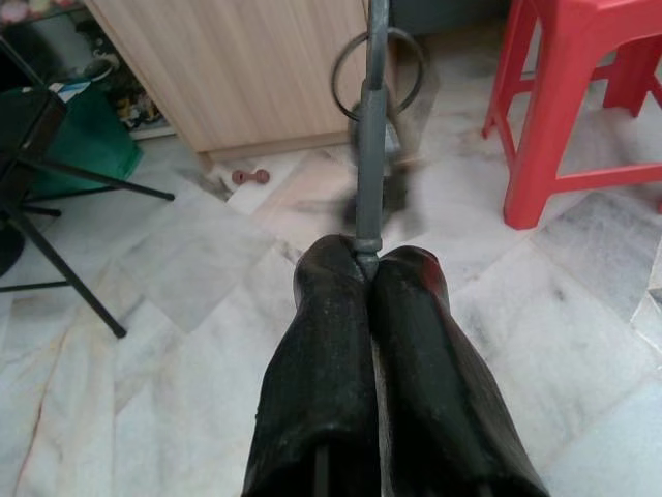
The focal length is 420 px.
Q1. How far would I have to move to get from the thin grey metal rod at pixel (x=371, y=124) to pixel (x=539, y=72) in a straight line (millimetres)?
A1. roughly 708 mm

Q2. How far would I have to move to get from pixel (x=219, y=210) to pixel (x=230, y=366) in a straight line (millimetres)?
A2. roughly 455 mm

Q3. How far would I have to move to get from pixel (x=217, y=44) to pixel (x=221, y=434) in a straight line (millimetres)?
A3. roughly 819 mm

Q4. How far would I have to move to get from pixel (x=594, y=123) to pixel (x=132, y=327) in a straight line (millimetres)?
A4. roughly 1220 mm

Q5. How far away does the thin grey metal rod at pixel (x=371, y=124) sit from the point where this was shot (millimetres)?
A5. 93 mm from the camera.

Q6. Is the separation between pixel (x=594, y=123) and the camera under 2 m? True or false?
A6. True.

